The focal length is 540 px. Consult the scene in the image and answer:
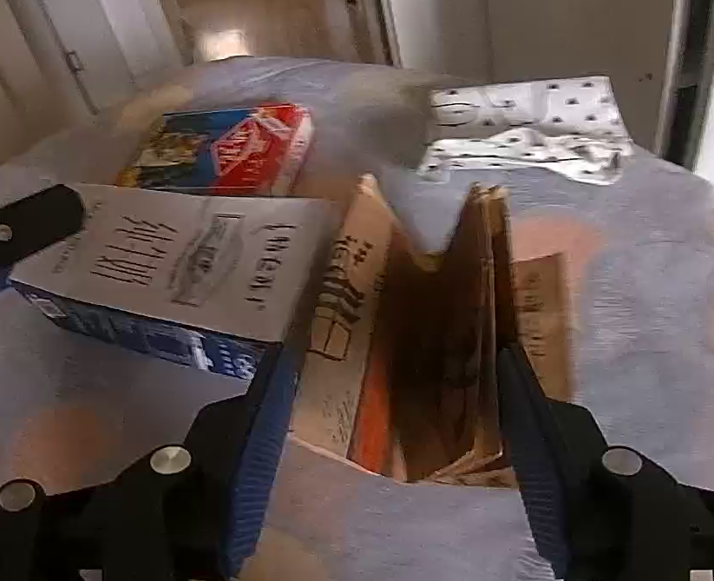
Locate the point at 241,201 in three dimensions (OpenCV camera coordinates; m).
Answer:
(-0.041, -0.031, 0.183)

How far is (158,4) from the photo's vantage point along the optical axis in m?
1.891

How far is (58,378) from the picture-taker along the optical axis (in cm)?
20.0

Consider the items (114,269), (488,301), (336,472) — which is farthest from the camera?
(114,269)

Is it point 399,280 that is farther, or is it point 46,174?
point 46,174

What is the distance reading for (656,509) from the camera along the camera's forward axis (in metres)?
0.064

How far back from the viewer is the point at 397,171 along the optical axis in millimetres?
228

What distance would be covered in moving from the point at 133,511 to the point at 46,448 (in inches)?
5.79

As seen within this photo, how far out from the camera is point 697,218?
0.179 m

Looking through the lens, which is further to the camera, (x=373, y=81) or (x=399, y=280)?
(x=373, y=81)

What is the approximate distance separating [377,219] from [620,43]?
1.715 feet

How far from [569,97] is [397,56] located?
2.784 feet

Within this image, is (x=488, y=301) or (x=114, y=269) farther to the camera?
(x=114, y=269)

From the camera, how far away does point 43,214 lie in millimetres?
156

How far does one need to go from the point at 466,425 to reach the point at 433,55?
0.992 meters

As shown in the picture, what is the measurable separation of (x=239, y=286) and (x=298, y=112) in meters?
0.112

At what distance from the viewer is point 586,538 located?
0.067 metres

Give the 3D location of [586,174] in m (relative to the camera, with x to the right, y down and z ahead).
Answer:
(0.090, -0.044, 0.193)

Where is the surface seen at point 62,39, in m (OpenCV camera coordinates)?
(-1.283, -1.014, 1.840)

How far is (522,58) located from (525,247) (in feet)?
2.570

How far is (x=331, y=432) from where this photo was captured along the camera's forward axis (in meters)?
0.133

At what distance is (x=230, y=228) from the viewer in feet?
0.584

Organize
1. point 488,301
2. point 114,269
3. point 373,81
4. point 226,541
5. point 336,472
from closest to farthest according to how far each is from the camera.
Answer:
point 226,541, point 488,301, point 336,472, point 114,269, point 373,81
